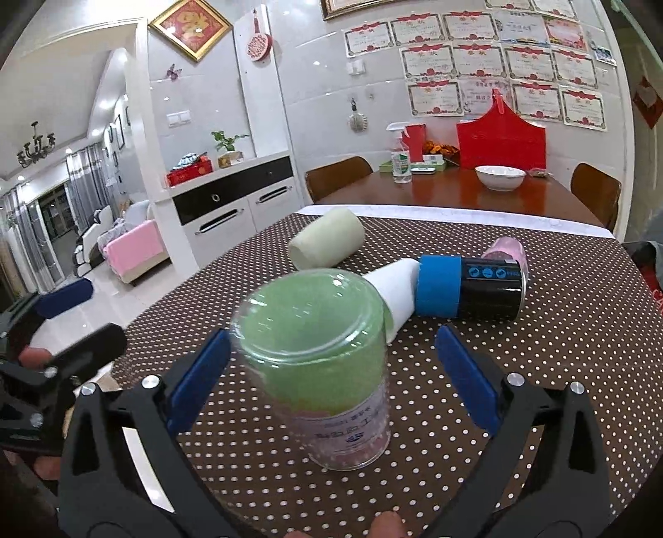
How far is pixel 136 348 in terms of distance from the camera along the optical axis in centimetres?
27.8

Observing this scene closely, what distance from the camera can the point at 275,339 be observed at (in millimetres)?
90

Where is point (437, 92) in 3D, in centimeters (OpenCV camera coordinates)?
(52.9, -82.4, 101.9)

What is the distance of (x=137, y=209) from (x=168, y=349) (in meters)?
3.600

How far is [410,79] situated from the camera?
1052 mm

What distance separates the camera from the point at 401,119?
1196 mm

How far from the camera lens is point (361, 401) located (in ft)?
0.313

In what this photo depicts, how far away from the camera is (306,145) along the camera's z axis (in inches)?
62.39

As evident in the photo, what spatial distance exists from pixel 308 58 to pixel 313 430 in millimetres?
1757

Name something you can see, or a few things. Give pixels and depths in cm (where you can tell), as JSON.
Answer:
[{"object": "pink cup", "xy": [506, 250], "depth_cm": 24.5}, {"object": "clear plastic cup", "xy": [327, 368]}, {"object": "blue-and-black cylinder", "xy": [468, 286], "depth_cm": 21.8}, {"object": "dotted tablecloth", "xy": [539, 331], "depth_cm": 19.8}]

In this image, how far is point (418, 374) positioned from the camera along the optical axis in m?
0.205

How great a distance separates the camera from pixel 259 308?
0.346 ft

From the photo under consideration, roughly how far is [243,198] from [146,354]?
123.6 centimetres

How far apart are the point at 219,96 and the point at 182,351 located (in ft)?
5.952

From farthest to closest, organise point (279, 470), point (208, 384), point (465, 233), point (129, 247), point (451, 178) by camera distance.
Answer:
point (129, 247) > point (451, 178) > point (465, 233) > point (279, 470) > point (208, 384)

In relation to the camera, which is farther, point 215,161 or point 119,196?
point 119,196

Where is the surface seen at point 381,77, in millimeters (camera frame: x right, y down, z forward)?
(265, -969, 1120)

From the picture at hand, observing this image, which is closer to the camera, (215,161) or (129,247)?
(215,161)
